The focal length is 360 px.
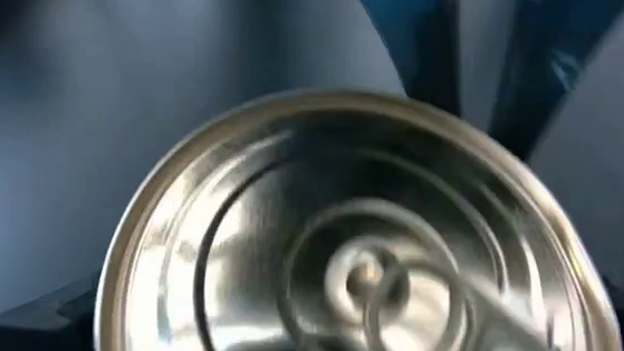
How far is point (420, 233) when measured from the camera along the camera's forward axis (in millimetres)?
78

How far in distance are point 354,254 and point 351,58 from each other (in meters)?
0.11

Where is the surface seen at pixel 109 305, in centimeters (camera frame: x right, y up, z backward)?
(-3.6, -2.3, -6.2)

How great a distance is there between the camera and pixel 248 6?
18.3 centimetres

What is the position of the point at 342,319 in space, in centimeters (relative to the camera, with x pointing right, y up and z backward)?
(0.6, -3.0, -7.4)

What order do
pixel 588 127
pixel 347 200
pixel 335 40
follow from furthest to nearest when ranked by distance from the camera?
pixel 335 40, pixel 588 127, pixel 347 200

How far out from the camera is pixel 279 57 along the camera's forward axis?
0.530 ft

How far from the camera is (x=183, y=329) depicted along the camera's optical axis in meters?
0.07

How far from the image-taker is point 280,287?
76 mm

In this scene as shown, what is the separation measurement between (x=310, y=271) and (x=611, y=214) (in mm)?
105

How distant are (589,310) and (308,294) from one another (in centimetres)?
5.2

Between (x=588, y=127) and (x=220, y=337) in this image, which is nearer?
(x=220, y=337)

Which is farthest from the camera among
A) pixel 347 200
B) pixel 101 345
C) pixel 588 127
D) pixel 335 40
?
pixel 335 40

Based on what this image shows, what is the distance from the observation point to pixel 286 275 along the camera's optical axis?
77mm

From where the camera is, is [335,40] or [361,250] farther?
[335,40]

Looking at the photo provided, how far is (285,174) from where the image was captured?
0.08 meters

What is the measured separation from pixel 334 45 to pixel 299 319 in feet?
0.42

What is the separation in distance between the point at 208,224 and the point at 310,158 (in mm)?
27

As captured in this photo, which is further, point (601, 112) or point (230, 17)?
point (230, 17)

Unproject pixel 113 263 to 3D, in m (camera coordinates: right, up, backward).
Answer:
(-0.039, -0.017, -0.069)

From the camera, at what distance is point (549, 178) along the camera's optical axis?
0.13 meters

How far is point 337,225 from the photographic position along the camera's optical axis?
79 millimetres
